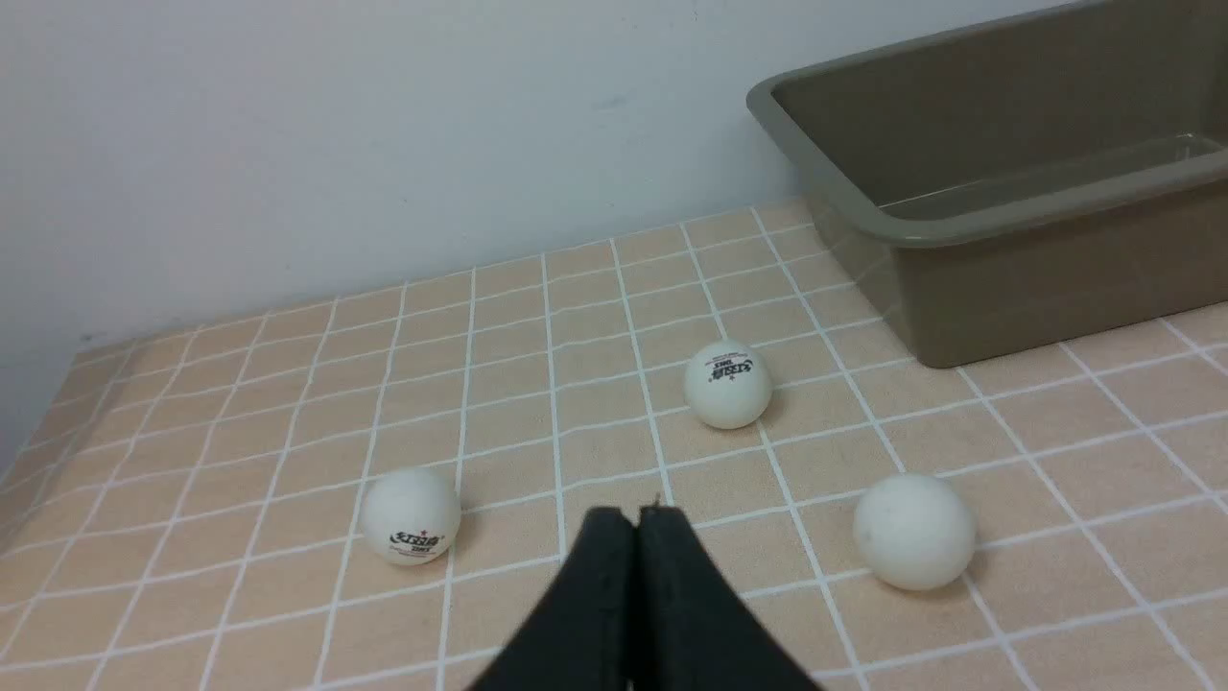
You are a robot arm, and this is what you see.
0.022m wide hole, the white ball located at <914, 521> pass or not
no
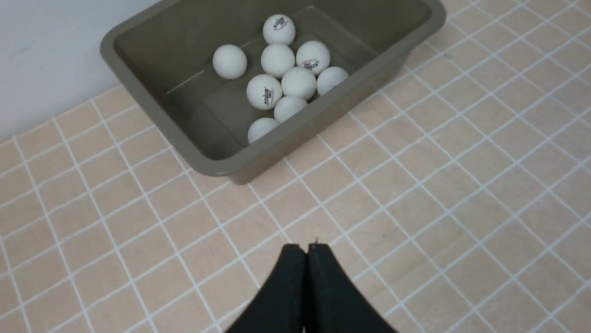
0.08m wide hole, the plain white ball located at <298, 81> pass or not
yes
